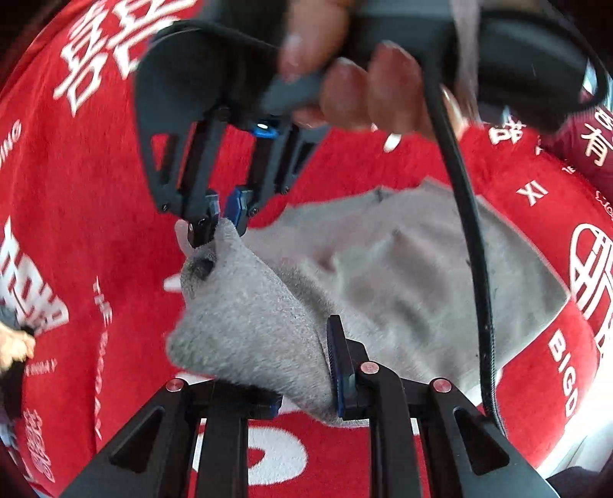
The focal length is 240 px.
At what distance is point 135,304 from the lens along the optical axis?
328 millimetres

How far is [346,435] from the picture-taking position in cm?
17.2

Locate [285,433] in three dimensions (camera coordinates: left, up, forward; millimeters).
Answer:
(20, -159, 177)

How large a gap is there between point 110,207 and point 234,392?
392 millimetres

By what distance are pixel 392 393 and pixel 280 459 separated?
0.181 metres

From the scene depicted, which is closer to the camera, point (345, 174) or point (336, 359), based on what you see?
point (336, 359)

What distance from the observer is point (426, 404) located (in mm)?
61

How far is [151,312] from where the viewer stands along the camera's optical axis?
1.010ft

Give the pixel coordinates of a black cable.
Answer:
(471, 245)

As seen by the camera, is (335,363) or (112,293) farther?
(112,293)

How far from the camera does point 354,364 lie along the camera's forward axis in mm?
82

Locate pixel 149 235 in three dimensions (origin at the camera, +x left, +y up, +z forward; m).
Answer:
(0.255, 0.042, 0.324)

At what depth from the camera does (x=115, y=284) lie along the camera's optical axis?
1.134 feet

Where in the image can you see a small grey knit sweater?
(402, 276)

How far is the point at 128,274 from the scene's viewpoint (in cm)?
34.1

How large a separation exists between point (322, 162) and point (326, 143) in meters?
0.030

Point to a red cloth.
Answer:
(96, 215)

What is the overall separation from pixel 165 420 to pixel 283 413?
0.169m

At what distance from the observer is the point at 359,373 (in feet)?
0.242

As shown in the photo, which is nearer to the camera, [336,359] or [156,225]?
[336,359]
